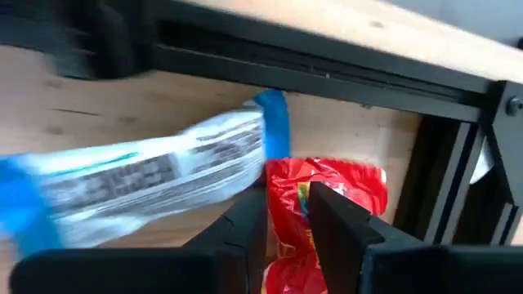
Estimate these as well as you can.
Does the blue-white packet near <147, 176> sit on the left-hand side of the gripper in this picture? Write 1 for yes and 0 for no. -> 1
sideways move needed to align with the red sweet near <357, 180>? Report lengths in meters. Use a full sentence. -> With respect to the gripper tips, the lateral displacement of the red sweet near <357, 180> is 0.028 m to the right.
